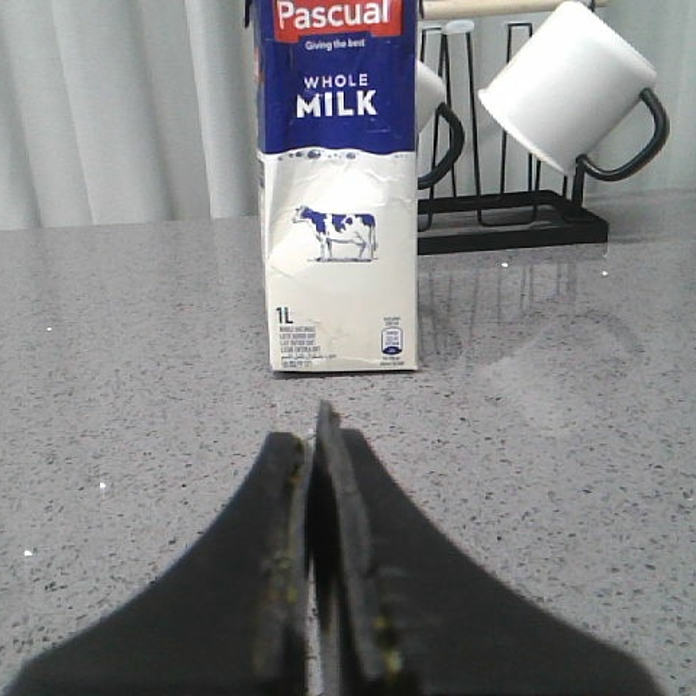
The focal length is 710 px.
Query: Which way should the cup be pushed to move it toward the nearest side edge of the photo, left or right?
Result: right
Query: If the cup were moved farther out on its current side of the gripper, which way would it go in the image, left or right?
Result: right
